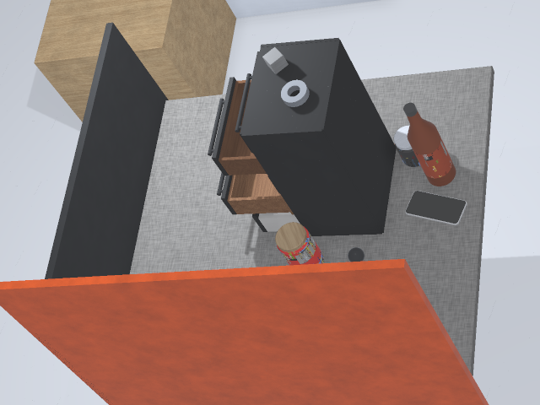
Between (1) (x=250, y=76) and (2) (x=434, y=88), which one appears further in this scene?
(2) (x=434, y=88)

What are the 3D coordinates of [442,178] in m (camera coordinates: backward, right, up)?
(-3.624, 0.437, 0.061)

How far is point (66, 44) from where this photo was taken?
5.071 m

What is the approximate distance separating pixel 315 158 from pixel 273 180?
0.537 feet

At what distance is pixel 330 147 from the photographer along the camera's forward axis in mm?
3322

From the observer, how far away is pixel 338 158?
3365 mm

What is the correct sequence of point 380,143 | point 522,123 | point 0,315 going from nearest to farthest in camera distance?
point 380,143 < point 522,123 < point 0,315

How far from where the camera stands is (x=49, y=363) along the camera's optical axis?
4996mm

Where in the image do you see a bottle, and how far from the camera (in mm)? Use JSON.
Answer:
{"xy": [429, 148], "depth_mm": 3516}

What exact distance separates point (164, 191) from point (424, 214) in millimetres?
773

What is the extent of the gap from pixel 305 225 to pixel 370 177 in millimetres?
227

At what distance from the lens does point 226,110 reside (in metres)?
3.543

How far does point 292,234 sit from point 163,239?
0.474 m

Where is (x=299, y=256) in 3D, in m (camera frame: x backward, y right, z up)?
(-3.566, 0.075, -0.134)

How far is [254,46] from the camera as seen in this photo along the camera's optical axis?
5.429 meters

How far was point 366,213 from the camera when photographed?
3560 millimetres

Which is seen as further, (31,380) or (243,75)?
(243,75)

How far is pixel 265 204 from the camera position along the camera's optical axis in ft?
11.940
